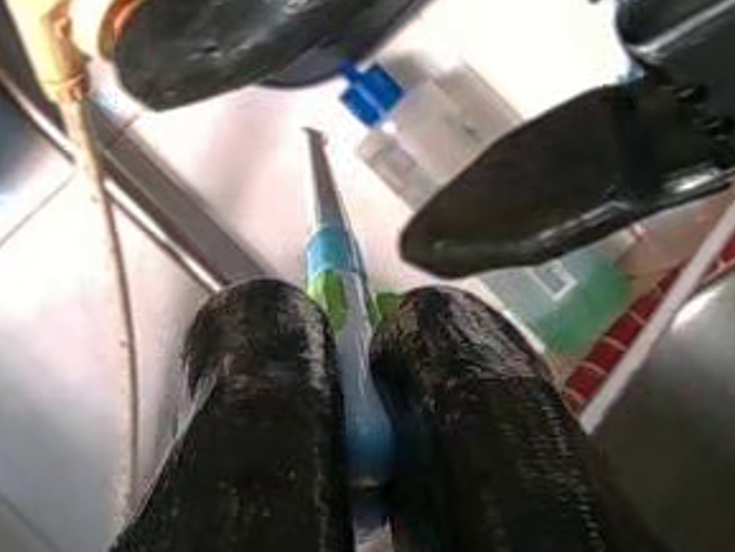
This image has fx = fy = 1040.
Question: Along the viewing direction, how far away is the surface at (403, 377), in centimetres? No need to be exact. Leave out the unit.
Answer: 9

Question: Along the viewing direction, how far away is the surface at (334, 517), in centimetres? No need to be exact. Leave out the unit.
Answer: 7

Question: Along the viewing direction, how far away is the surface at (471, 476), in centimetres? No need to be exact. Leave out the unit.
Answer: 7

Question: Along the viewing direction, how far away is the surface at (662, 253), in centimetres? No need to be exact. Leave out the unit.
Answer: 60

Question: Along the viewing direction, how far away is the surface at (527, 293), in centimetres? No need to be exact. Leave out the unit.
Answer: 58

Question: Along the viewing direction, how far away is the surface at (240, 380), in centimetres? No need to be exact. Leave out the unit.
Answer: 8

